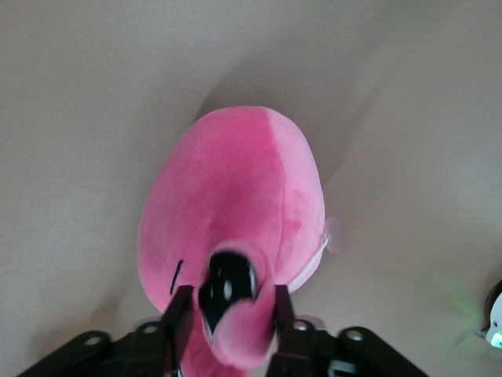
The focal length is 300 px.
Moving straight along its axis, the tool tip reaches the level of the plush at column 235, row 228 after 0.023 metres.
In image space, the end effector points at the plush at column 235, row 228 after moving up.
